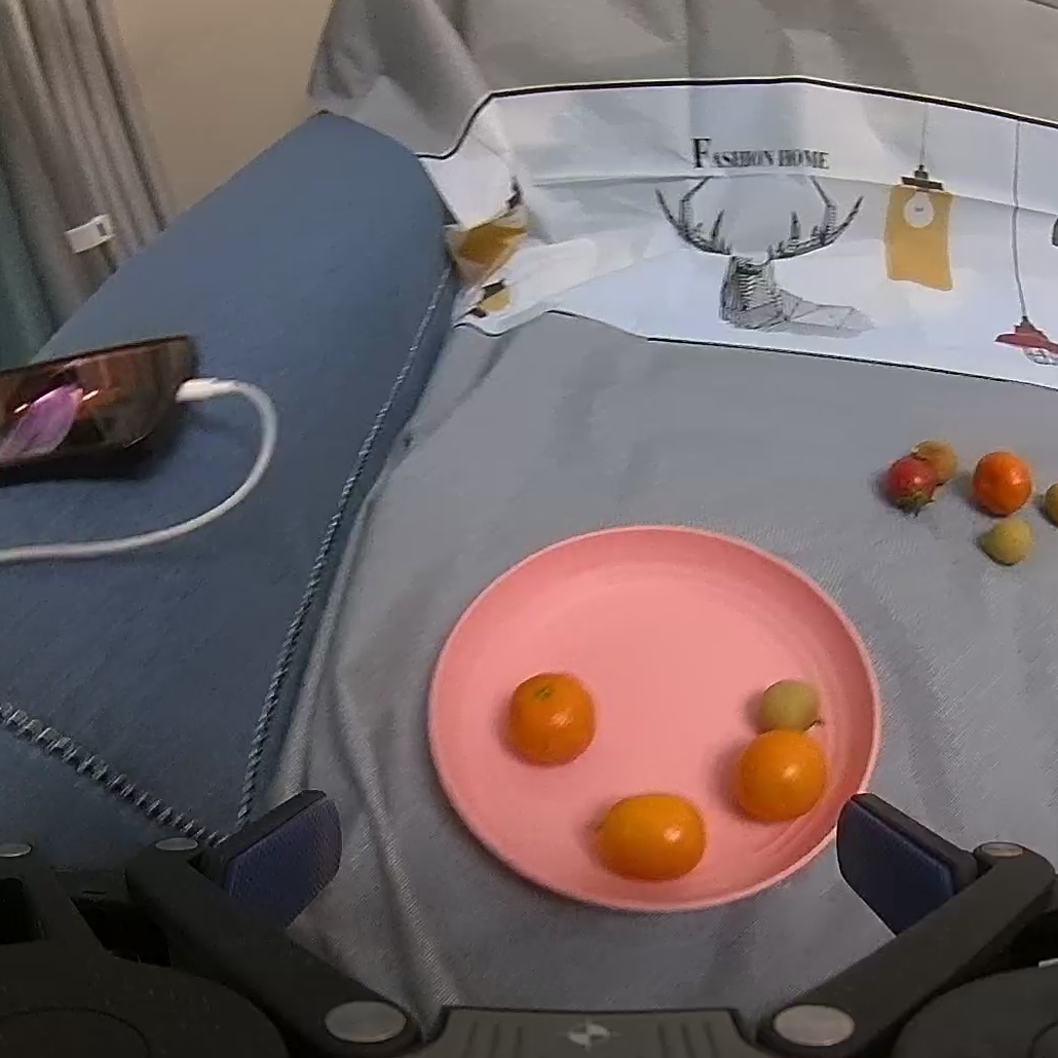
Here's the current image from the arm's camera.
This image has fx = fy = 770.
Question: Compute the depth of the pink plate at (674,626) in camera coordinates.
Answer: Along the camera's viewing axis, the pink plate at (674,626) is 0.379 metres out.

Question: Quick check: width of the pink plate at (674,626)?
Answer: To fit around the pink plate at (674,626), the fingers should spread 0.201 metres.

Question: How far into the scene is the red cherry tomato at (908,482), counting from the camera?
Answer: Measured from the camera, the red cherry tomato at (908,482) is 0.434 metres away.

